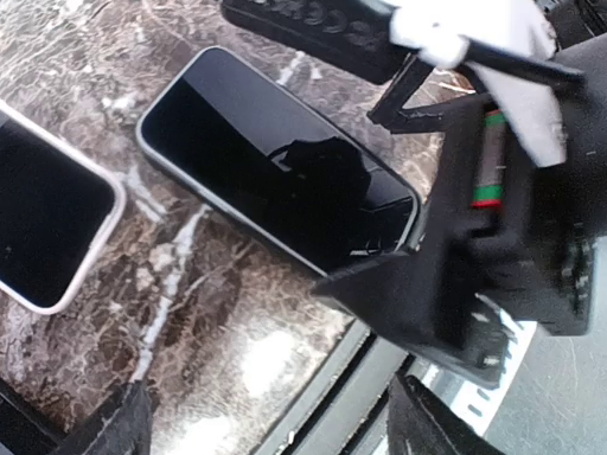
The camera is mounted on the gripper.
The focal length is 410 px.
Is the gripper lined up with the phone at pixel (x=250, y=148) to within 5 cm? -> yes
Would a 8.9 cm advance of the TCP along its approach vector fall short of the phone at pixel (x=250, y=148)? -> yes
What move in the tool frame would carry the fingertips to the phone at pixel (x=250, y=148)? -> 0.8 cm left, 2.0 cm up, 13.5 cm forward
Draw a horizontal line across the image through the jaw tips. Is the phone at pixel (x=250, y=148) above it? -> yes
